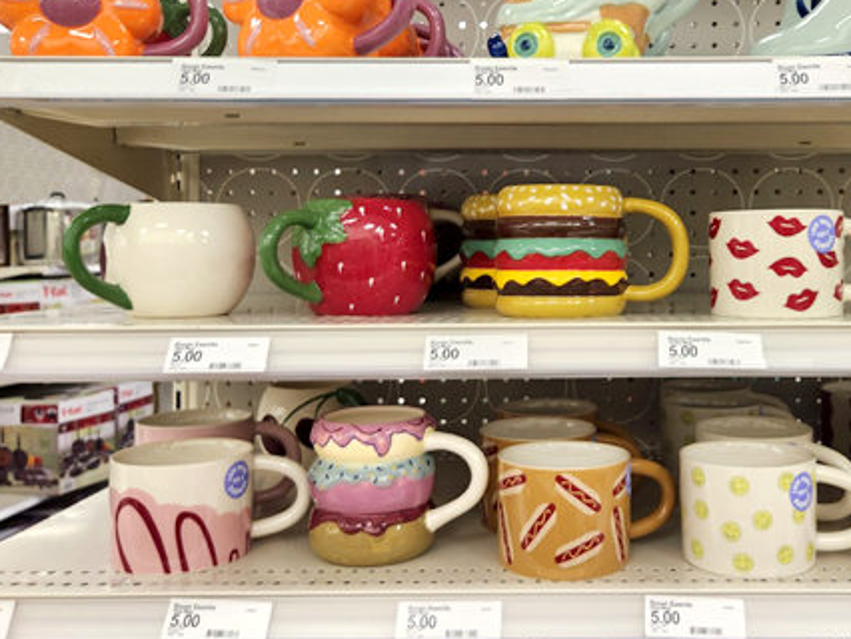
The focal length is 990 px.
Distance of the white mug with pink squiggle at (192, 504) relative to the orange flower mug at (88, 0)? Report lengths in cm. 31.3 cm
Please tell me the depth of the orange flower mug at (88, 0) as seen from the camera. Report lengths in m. 0.605 m
